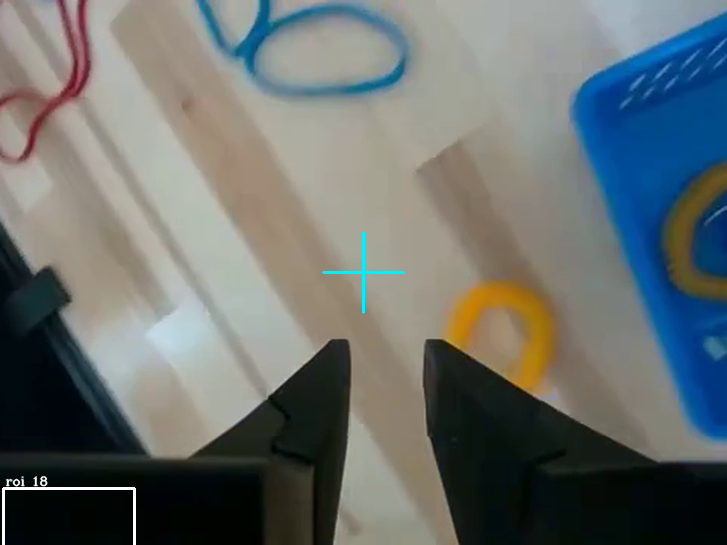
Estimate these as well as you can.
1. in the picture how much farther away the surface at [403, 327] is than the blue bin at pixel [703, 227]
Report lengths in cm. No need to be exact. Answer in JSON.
{"estimate_cm": 5}
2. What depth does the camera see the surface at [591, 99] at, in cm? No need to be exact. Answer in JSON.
{"estimate_cm": 14}
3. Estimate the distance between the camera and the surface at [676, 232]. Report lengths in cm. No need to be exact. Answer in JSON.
{"estimate_cm": 18}
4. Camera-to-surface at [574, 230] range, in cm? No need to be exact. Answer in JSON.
{"estimate_cm": 20}
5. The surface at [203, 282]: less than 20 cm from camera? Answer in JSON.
{"estimate": false}
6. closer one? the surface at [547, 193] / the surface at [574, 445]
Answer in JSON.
{"estimate": "surface at [574, 445]"}
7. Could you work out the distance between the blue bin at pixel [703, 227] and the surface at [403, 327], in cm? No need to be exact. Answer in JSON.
{"estimate_cm": 12}
